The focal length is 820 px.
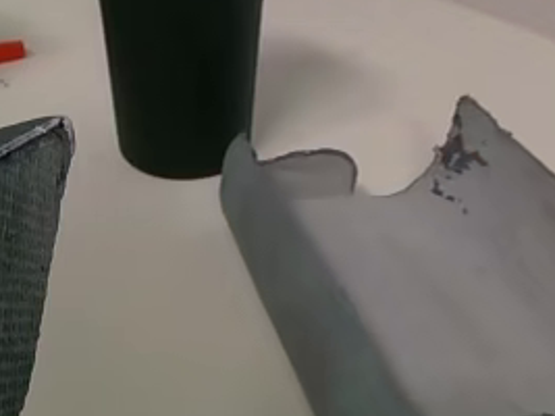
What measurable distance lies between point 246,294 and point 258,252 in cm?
1.5

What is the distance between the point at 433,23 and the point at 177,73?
0.793 ft

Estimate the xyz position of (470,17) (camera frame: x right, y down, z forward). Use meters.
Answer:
(0.127, -0.125, 0.531)

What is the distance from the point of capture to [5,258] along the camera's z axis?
0.081 metres

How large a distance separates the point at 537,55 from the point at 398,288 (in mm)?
243

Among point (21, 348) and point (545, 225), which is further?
point (545, 225)

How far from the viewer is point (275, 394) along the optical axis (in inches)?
10.11

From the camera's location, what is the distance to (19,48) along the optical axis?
45.6 cm

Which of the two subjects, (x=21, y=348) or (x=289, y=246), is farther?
(x=289, y=246)

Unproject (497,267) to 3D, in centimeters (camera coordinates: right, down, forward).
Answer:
(8.1, 2.1, 30.7)

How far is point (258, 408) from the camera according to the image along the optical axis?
25.2 centimetres

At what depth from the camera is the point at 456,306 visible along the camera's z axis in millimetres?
290

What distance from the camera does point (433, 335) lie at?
278 millimetres

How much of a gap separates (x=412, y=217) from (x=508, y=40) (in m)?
0.215

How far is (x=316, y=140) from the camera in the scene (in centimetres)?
38.5

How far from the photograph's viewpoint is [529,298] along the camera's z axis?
0.965 ft

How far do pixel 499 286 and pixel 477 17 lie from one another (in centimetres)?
28.2

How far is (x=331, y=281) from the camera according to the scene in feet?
0.808

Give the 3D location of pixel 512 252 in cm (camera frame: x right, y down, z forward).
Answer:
(8.8, 1.6, 31.4)

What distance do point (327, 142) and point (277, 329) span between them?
12.9cm
